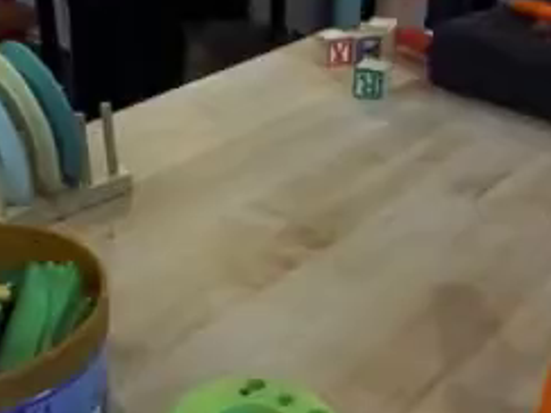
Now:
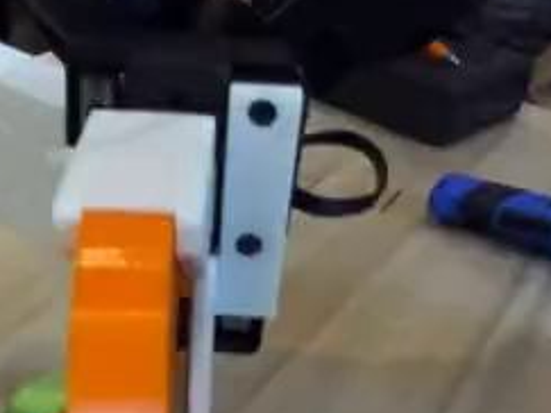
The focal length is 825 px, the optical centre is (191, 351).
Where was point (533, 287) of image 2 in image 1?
out of view
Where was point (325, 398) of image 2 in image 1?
[489, 411]
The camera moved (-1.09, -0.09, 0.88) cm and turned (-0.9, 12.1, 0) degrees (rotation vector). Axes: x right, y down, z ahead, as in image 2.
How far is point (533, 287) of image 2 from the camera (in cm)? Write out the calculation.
Match in image 1: out of view, so can't triangulate
Depth ≈ 57.7 cm
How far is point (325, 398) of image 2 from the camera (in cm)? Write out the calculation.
Match in image 1: (489, 411)
Lens distortion: small
Without the rotation = (489, 411) rotated by (0.9, -12.1, 0) degrees = (303, 395)
Parallax in x = 303 − 325 = -22 px
Pixels from centre = 303 − 191 = 112 px
Depth = (focal length × move right − pixels from centre × move ahead) / parallax = (825 × (-1.09) − 112 × 0.88) / (-22) = (-899.25 − 98.56) / (-22) = -997.81 / (-22) = 45.4 cm
